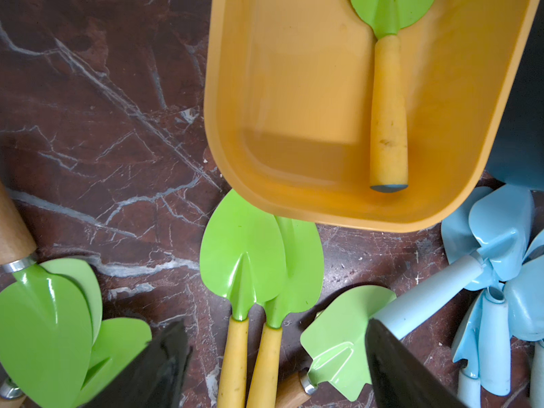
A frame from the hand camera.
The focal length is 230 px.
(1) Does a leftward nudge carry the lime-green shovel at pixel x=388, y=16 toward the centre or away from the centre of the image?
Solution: toward the centre
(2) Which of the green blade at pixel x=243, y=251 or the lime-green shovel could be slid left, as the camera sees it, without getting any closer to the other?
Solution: the green blade
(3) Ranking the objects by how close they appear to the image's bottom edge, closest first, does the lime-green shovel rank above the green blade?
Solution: no
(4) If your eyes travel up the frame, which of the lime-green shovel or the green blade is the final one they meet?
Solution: the lime-green shovel
